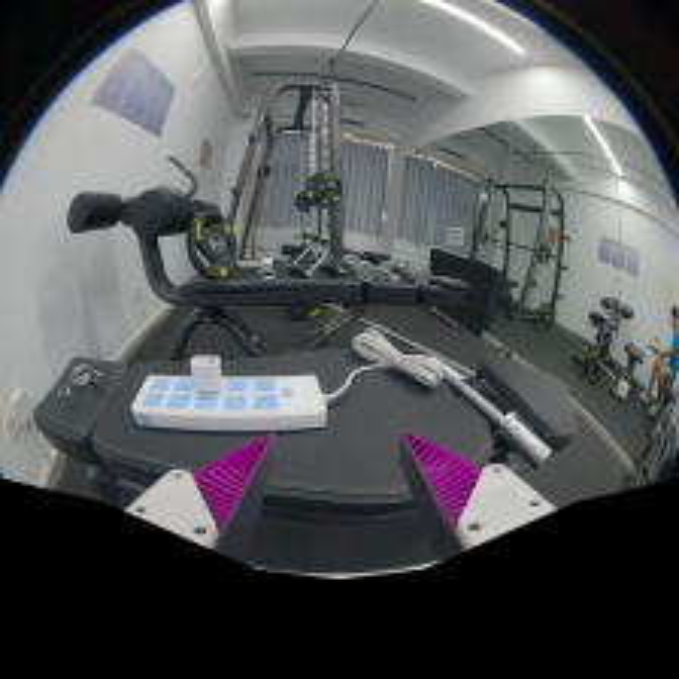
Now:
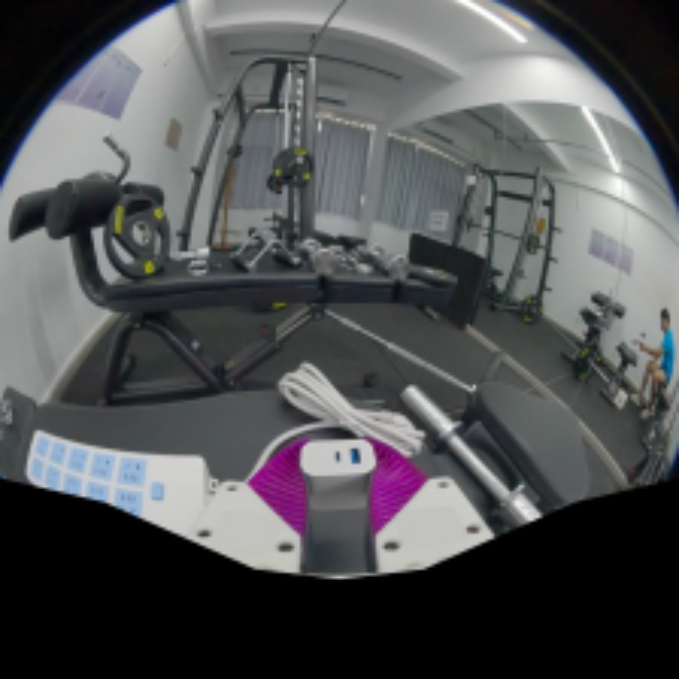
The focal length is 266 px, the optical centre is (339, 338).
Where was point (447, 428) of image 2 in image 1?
[460, 379]
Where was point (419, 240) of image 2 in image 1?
[439, 255]
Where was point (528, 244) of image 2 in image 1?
[540, 253]
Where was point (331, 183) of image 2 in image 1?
[354, 202]
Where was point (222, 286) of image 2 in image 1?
[290, 288]
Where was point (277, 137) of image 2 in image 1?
[302, 158]
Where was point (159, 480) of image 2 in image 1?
[288, 386]
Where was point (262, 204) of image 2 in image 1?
[289, 222]
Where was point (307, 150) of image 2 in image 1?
[336, 173]
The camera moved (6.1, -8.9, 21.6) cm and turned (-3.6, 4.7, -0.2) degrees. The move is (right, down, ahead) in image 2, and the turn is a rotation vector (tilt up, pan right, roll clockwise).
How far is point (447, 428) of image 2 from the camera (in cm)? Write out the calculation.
In image 1: (460, 379)
Lens distortion: too large to triangulate
Depth ≈ 40.1 cm
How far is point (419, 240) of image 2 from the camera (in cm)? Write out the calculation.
In image 1: (439, 255)
Lens distortion: too large to triangulate
Depth ≈ 282.5 cm
